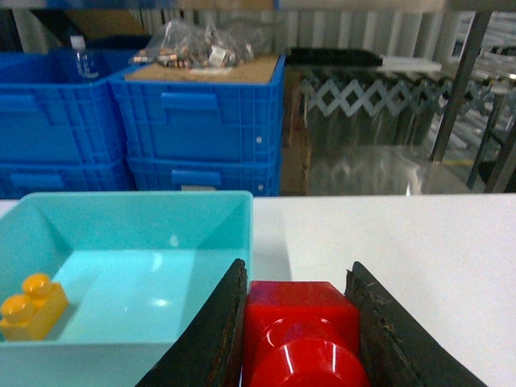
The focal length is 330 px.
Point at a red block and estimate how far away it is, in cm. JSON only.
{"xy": [301, 326], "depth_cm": 7.9}
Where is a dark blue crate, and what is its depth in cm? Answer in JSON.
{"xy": [20, 179], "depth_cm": 65.8}
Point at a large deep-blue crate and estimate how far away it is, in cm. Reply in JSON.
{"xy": [197, 121], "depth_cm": 63.0}
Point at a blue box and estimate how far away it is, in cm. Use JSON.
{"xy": [137, 260], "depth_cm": 48.6}
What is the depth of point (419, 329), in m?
0.073
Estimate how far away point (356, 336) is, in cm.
8.5
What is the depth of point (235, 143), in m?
0.650
